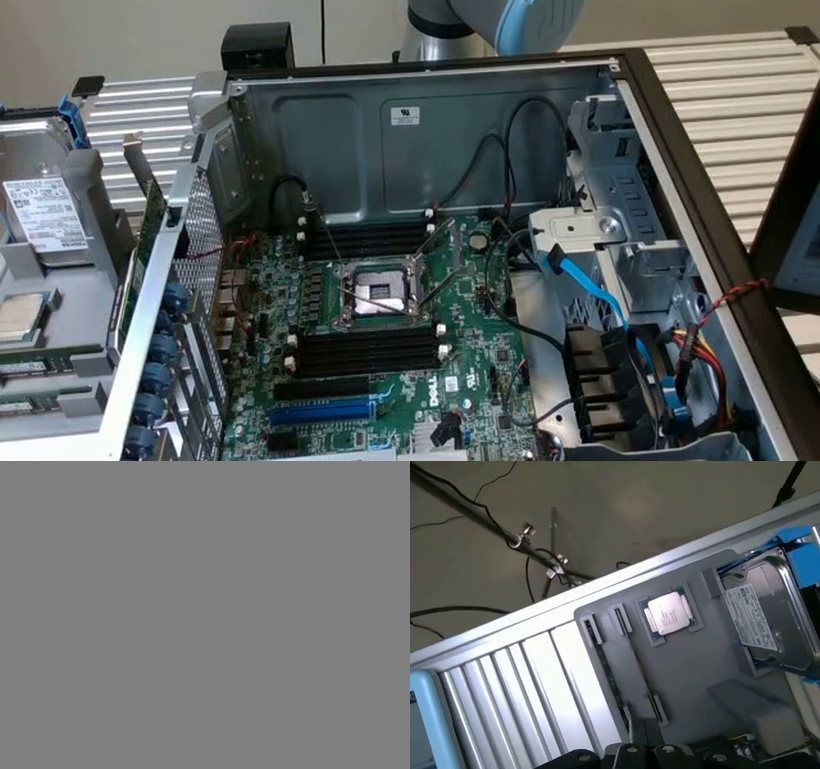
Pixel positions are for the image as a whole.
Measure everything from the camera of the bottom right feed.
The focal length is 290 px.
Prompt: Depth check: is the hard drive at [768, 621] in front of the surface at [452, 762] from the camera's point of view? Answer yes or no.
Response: Yes.

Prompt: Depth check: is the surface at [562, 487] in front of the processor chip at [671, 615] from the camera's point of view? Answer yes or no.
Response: No.

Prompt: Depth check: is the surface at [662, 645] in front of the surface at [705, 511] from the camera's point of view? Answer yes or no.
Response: Yes.

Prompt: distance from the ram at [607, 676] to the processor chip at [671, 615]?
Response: About 0.100 metres.

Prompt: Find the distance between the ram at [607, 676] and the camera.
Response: About 0.328 metres.

